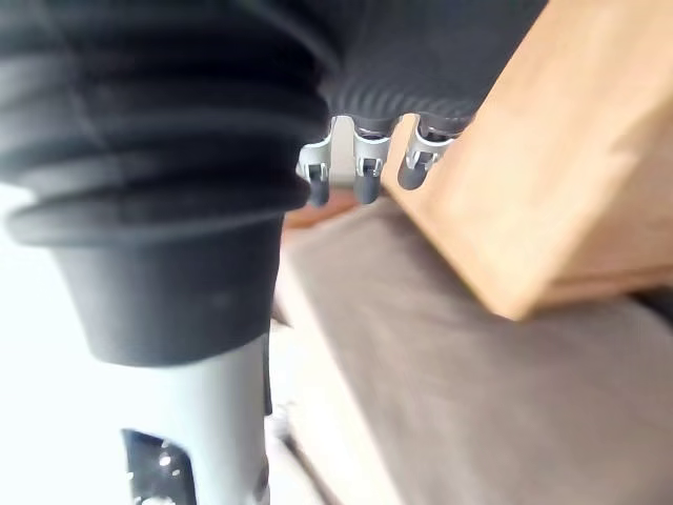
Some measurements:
point 440,51 depth from viewpoint: 0.07 m.
camera depth of point 613,215: 0.24 m.
point 516,18 distance from lens: 0.06 m.
farther item, point 97,356 vs point 640,28: Point 640,28.
point 650,179 camera range: 0.21 m.
sensor-to-point 97,77 distance: 0.04 m.
direct distance point 97,77–point 640,28: 0.26 m.
